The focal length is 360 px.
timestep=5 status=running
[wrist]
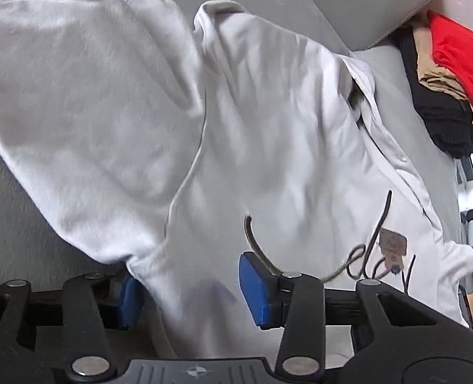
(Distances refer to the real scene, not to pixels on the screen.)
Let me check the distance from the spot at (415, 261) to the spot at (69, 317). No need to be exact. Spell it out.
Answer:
Four hundred twenty-three millimetres
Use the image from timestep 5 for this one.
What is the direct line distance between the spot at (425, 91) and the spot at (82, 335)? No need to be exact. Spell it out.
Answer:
Six hundred thirty-two millimetres
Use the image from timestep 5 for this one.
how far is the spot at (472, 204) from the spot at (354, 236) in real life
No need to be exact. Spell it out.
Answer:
One thousand one hundred eleven millimetres
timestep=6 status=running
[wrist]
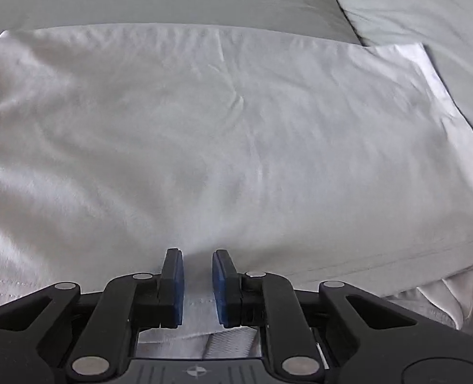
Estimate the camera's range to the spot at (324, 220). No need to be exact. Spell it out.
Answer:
Two hundred seven millimetres
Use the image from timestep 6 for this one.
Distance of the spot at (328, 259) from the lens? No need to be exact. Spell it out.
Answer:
One hundred ninety millimetres
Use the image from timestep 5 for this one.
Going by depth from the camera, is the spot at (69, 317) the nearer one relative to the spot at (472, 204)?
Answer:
Yes
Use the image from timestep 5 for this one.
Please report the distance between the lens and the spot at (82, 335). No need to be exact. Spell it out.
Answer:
Sixty-eight millimetres
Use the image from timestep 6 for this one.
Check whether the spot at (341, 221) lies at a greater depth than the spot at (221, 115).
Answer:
No
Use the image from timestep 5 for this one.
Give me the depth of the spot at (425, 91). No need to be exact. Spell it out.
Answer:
Five hundred forty-six millimetres
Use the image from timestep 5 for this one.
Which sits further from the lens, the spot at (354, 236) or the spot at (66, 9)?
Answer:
The spot at (354, 236)
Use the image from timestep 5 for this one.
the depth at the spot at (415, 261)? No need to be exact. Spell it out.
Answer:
Four hundred two millimetres
